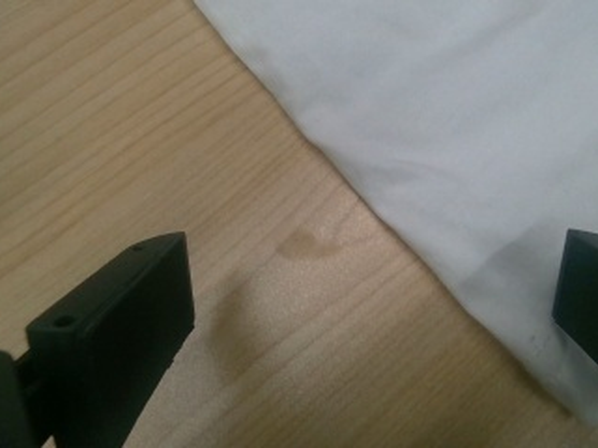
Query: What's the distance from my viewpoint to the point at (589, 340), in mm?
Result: 76
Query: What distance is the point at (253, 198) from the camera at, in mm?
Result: 123
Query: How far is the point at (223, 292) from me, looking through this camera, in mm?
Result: 115
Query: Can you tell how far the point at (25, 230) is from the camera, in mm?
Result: 130
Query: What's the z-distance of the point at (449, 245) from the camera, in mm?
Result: 109
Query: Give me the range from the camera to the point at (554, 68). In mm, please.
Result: 122
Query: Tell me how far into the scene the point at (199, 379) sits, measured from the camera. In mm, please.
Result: 109
